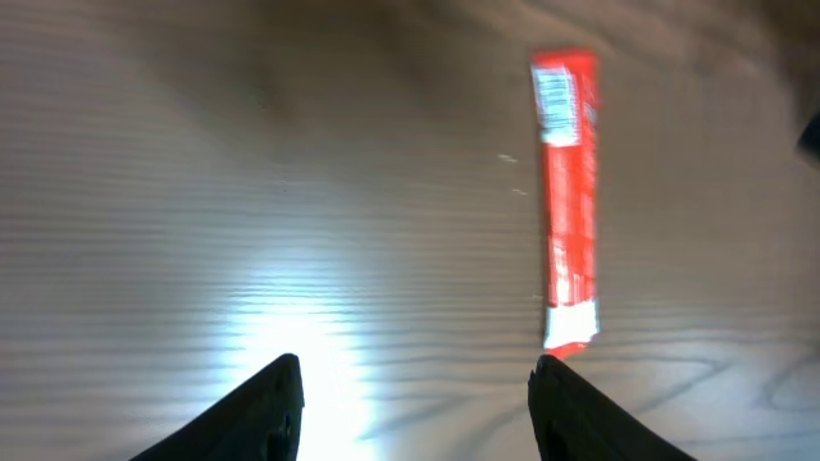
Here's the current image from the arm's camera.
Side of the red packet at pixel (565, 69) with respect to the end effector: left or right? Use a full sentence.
From the hand's current position, the red packet at pixel (565, 69) is to the right.
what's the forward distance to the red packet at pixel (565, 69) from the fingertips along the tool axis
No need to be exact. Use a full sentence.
Projected onto the approach axis, the distance from the fingertips to the red packet at pixel (565, 69) comes to 14 centimeters.
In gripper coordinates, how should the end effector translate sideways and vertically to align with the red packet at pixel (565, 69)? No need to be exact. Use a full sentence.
To line the gripper up with the red packet at pixel (565, 69) in its own frame, it should move 7 centimeters to the right and 5 centimeters up.
